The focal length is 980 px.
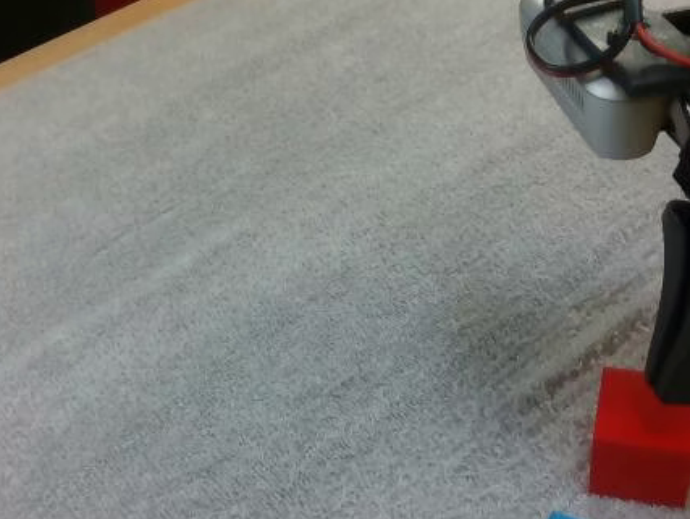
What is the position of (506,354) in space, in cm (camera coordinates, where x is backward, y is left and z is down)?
(-44.9, -7.4, 4.4)

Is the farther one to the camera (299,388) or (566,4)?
(299,388)

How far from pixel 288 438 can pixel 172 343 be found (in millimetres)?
93

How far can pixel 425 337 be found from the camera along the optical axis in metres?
0.47

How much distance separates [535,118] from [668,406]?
0.25m

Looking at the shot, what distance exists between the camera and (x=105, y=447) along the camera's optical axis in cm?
45.1

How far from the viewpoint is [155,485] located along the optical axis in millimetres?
433

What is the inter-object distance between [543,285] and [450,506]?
13.1cm

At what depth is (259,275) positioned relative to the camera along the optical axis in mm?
523

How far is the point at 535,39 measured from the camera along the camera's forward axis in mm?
323

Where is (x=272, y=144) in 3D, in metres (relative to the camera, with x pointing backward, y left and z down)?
(-0.613, 0.044, -0.070)

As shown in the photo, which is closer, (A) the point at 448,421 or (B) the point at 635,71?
(B) the point at 635,71

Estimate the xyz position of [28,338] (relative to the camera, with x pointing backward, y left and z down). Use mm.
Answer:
(-520, 163, 41)

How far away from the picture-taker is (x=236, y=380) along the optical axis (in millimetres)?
470

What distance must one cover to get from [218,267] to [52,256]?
0.10 metres

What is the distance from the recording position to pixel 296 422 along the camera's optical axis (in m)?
0.44

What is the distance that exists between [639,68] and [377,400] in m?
0.21

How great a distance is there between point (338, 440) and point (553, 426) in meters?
0.09

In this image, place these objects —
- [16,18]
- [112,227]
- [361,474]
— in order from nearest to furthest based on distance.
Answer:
[361,474] → [112,227] → [16,18]

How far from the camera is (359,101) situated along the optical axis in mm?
629

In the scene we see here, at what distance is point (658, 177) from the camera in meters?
0.51

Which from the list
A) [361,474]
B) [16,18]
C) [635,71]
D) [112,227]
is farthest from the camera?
[16,18]

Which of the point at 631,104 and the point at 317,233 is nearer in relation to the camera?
the point at 631,104
